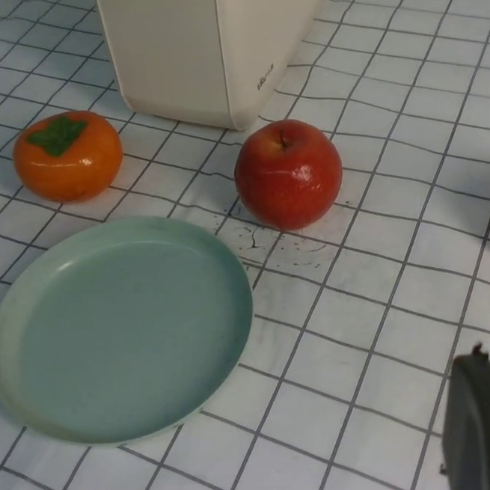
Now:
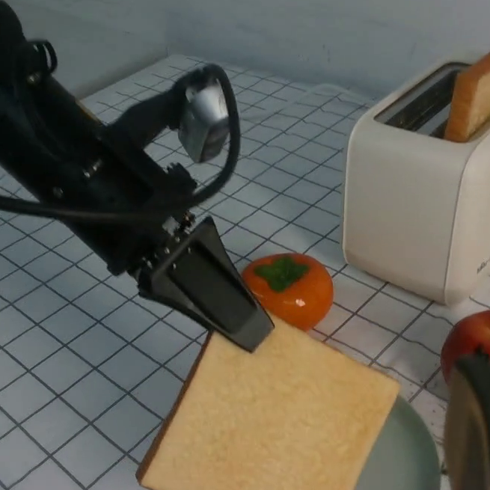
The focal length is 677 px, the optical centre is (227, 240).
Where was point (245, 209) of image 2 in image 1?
[15, 77]
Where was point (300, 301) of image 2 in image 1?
[86, 161]
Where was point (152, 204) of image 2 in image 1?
moved
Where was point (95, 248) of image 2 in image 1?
moved
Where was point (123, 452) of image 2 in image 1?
out of view
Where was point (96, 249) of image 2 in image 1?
moved
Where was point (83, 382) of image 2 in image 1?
out of view
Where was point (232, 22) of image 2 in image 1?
out of view
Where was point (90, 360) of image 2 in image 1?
out of view
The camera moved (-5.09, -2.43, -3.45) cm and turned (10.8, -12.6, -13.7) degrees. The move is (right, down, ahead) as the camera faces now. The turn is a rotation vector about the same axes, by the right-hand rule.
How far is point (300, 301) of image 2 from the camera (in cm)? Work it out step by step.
In image 1: (86, 161)
Lens distortion: small
Without the rotation = (86, 161) rotated by (-10.8, 12.6, 13.7) degrees = (243, 276)
Disparity in x = 243 - 300 = -57 px
Pixels from centre = 243 - 227 = 16 px
Depth = (focal length * move right - pixels from centre * move ahead) / disparity = (677 * (-5.09) - 16 * (-3.45)) / (-57) = (-3445.93 - (-55.2)) / (-57) = -3390.73 / (-57) = 59.5 cm
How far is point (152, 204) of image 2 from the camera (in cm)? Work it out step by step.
In image 1: it moved, so can't triangulate
Estimated depth ~ 37.0 cm
